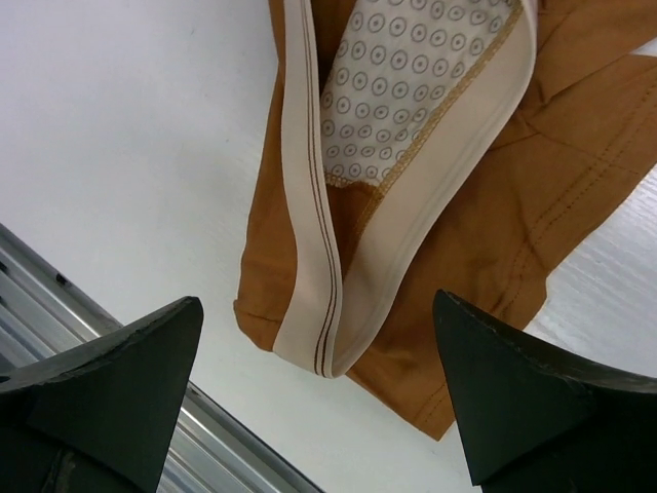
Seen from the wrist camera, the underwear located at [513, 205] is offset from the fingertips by 82 millimetres to the right.
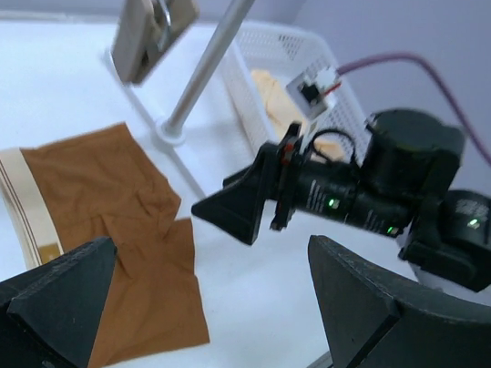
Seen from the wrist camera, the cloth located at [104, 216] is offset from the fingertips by 166 millimetres to the left.
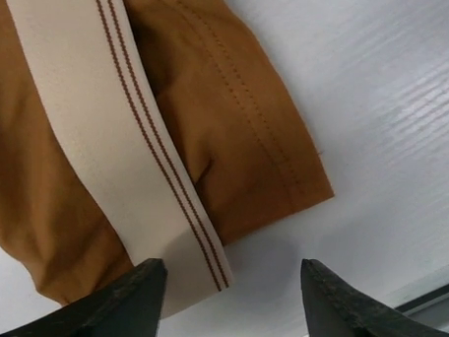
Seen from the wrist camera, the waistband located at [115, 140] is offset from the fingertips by 39 millimetres to the left.
